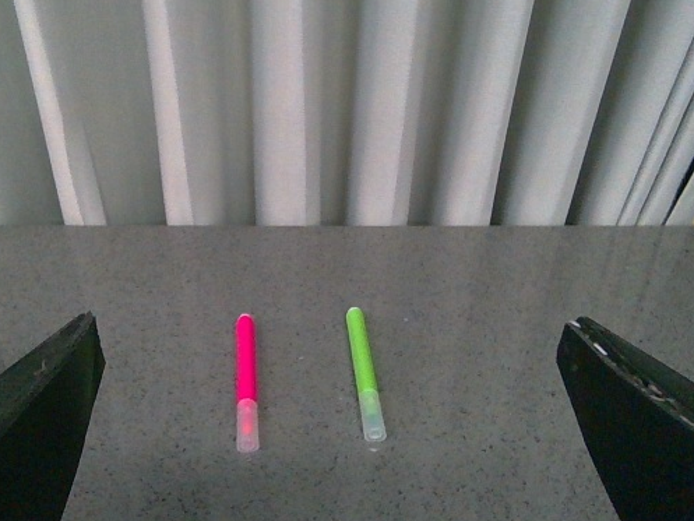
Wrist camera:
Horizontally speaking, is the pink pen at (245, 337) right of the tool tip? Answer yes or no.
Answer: No.
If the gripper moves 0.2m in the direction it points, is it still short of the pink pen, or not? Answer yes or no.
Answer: Yes.
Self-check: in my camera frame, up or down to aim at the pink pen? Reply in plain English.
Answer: Down, as the camera sees it.
